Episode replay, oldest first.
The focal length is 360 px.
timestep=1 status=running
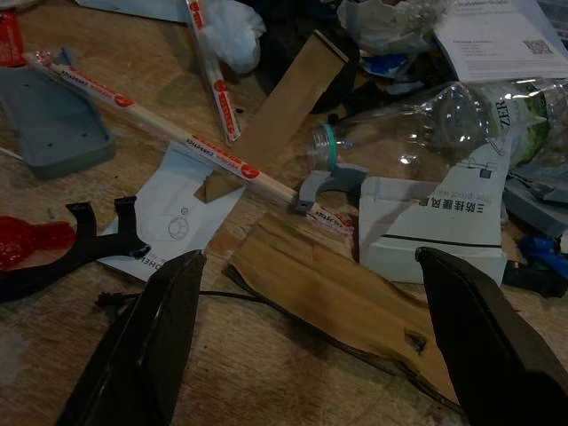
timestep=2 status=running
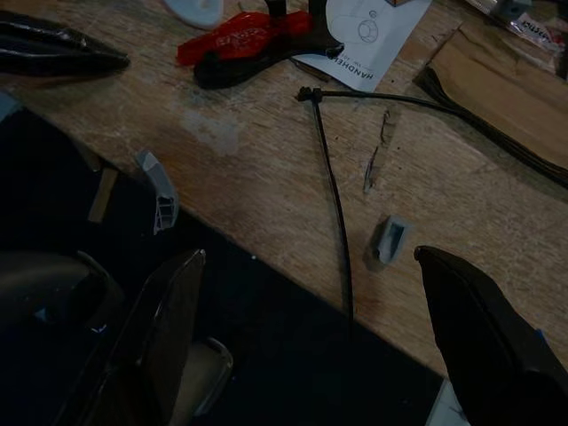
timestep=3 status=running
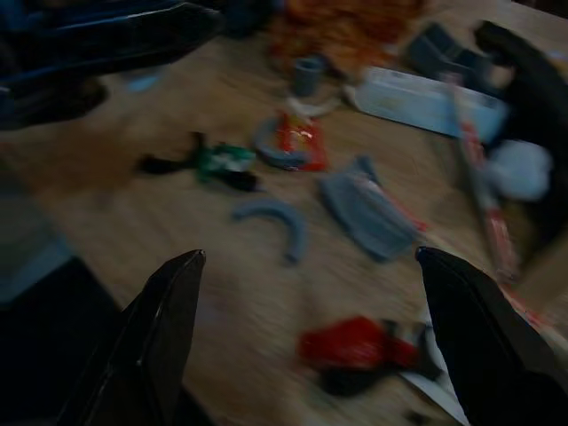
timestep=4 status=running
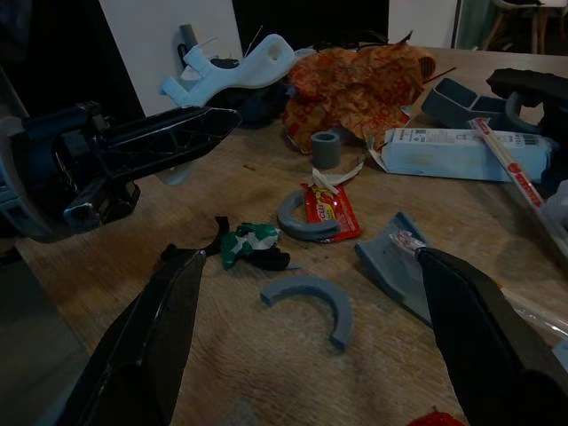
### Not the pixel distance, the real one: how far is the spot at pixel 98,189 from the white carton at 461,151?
0.280 m.

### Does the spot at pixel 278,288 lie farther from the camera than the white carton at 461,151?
No.

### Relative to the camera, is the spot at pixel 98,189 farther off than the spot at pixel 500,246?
No.

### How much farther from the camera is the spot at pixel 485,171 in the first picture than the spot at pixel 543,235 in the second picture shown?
0.025 m.

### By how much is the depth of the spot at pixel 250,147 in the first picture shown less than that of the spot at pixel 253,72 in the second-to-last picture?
0.173 m.

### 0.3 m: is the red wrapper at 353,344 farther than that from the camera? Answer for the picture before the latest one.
No.

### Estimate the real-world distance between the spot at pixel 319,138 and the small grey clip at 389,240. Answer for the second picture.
0.056 m.

